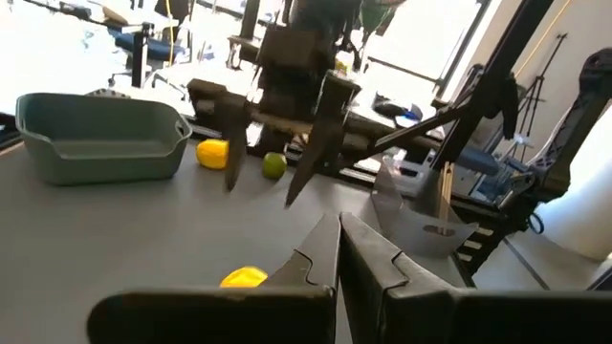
camera range to the point at <101, 318>:
4cm.
nearest to cam (the point at <260, 132>|the point at <330, 265>):
The point at <330, 265>.
farther of the point at <482, 91> and the point at <68, 229>:
The point at <482, 91>.
larger camera distance the point at <103, 209> or the point at <279, 163>:
The point at <279, 163>.
the point at <68, 229> distance from the point at <330, 265>:
41cm.
